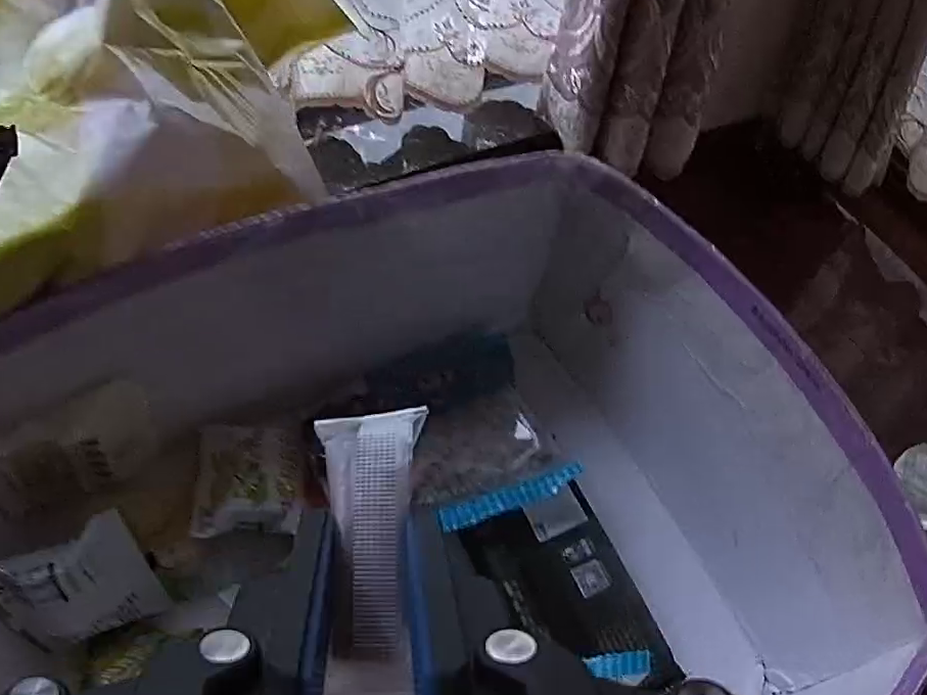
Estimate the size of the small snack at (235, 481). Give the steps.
Actual size ~ 4.4 cm
Edges: (197, 481), (300, 483)
Size in pixels = sqrt((300 - 197)**2 + (483 - 481)**2) = 103 px
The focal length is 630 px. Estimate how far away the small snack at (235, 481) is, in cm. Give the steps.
Distance = focal length * actual size / size in pixels = 630 * 4.4 / 103 = 26.9 cm
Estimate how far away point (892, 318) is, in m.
1.053
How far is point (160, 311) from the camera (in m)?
0.221
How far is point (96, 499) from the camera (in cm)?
25.3
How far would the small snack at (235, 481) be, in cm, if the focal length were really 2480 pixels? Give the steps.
Distance = focal length * actual size / size in pixels = 2480 * 4.4 / 103 = 105.9 cm
